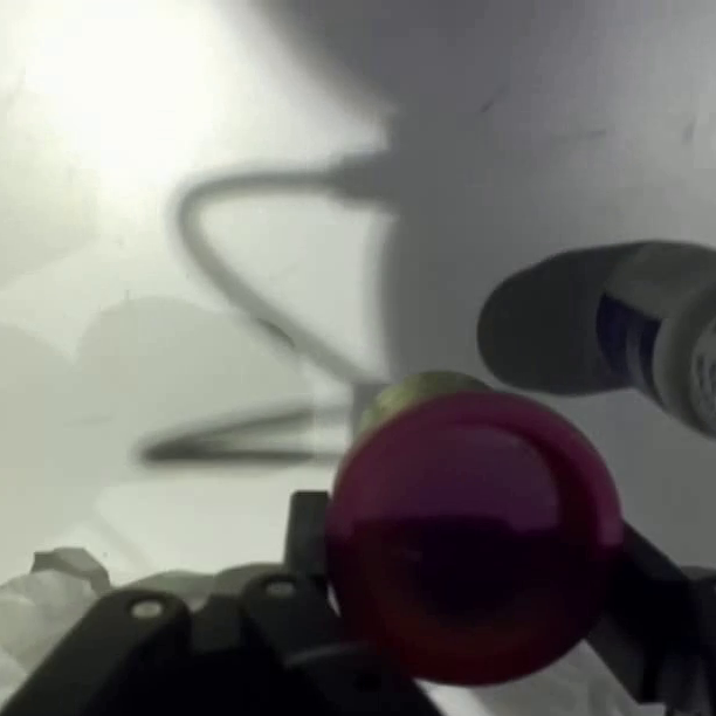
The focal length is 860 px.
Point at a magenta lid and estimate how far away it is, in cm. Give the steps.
Pixel: (472, 524)
Endpoints: (436, 679), (507, 394)
Apparent size = √((507 - 436)² + (679 - 394)²) = 294 px
Actual size ≈ 5.1 cm
Depth = focal length · actual size / apparent size = 860 · 5.1 / 294 = 14.9 cm
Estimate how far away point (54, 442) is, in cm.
30.1
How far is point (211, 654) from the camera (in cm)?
11.6
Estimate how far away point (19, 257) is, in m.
0.280
